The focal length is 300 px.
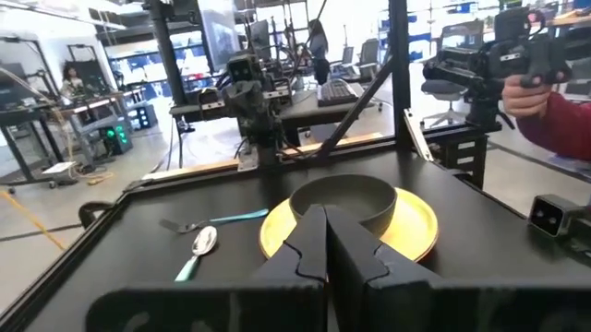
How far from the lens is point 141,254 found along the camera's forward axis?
51.3 cm

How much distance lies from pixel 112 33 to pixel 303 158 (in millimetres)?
5382

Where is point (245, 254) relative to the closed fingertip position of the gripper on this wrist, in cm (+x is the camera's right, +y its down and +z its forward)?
(-9.3, 11.5, 36.1)

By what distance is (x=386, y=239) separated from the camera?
16.83 inches

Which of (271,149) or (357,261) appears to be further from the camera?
(271,149)

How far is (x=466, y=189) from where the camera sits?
54.0cm

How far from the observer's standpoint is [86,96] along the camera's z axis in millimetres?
4307

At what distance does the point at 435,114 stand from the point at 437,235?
11.101 ft

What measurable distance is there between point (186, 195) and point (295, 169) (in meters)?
0.272

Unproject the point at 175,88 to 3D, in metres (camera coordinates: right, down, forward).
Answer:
(-0.471, -0.312, 1.149)

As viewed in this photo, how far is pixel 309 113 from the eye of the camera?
1096 millimetres

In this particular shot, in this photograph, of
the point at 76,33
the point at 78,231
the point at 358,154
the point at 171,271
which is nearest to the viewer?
the point at 171,271

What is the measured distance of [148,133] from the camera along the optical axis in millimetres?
5225

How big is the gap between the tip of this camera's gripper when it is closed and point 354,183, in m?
0.366

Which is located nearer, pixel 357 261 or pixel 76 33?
pixel 357 261

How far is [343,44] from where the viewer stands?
15.460ft

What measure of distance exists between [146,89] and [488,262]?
5618mm

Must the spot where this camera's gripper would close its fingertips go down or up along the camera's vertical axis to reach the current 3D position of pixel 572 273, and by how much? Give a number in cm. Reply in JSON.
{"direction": "down", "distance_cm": 10.0}

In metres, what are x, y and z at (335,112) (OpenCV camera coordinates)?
(0.136, -0.205, 1.077)

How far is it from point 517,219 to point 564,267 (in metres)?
0.102

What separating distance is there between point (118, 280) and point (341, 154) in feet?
1.807

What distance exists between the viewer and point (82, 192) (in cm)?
328.2

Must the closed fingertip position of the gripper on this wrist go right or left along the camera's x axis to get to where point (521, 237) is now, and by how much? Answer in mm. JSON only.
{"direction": "right", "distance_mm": 296}

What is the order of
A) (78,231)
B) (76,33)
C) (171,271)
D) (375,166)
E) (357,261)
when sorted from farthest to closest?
(76,33) > (78,231) > (375,166) > (171,271) > (357,261)

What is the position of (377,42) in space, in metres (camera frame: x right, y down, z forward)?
(1.120, -1.780, 4.197)

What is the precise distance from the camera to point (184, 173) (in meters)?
0.818

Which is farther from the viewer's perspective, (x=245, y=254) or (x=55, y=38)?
(x=55, y=38)
